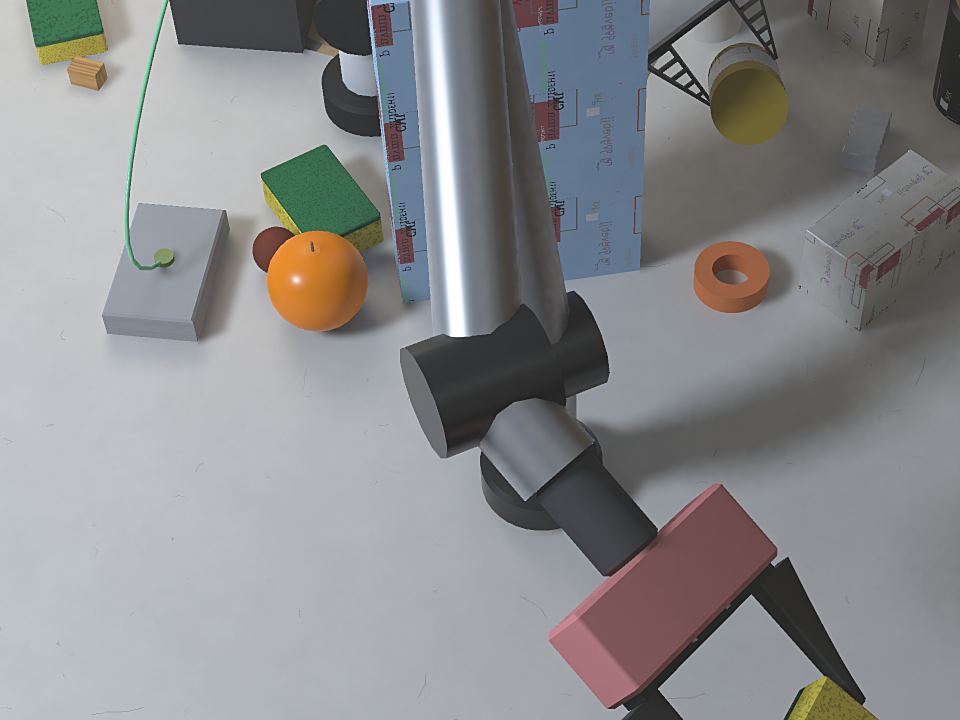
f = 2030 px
* **depth to the bottle at (746, 94):** 1.57m
* **the point at (157, 64) observed depth:** 1.85m
* **the box at (882, 240) distance from viewpoint:** 1.59m
* **camera range to the sponge at (321, 199):** 1.69m
* **the point at (560, 237) depth (from camera):** 1.63m
